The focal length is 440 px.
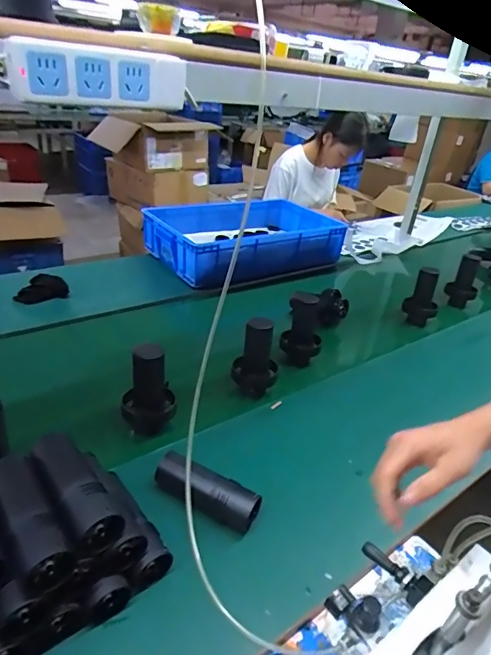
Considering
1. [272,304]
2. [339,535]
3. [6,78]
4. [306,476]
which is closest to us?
[6,78]

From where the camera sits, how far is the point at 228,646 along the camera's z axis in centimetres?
51.8

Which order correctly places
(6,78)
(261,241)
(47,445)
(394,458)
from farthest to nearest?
(261,241) > (47,445) > (394,458) > (6,78)

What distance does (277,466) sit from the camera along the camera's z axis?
776mm

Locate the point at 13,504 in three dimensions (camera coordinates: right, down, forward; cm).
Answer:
(-25.6, 19.5, 48.9)

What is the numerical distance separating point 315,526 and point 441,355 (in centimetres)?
61.4

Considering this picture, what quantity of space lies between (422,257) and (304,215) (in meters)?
0.570

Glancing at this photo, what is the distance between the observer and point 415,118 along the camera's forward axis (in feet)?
5.505

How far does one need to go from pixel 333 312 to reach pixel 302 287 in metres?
0.436

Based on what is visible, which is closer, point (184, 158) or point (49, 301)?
point (49, 301)

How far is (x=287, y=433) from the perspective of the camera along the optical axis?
2.772ft

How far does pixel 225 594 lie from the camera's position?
576mm

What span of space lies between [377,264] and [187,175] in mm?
1456

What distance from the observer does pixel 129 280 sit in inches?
54.87

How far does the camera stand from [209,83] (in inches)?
20.69

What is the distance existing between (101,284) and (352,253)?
97.1 centimetres

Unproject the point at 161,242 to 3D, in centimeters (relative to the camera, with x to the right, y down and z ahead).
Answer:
(-28.0, -28.2, 147.7)

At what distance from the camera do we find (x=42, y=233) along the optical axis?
2461mm

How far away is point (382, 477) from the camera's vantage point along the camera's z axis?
447 millimetres

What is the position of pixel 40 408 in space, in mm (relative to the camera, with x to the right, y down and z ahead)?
(-392, 155, 848)

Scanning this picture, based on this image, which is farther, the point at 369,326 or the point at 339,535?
the point at 369,326

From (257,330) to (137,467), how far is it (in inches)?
13.47

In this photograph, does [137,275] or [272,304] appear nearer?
[137,275]
